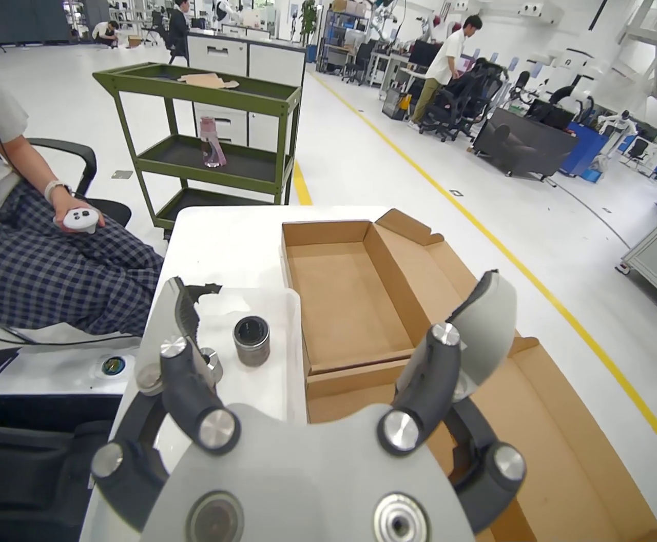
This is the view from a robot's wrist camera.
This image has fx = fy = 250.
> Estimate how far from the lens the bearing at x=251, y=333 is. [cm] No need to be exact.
Somewhere near 36 cm.
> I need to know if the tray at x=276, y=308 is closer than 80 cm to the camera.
yes
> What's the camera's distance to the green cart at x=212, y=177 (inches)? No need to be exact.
It's 40 in away.
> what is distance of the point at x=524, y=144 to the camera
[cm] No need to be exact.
Close to 264 cm.
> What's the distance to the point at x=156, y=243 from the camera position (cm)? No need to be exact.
I'd say 124 cm.
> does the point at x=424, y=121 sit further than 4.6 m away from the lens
no
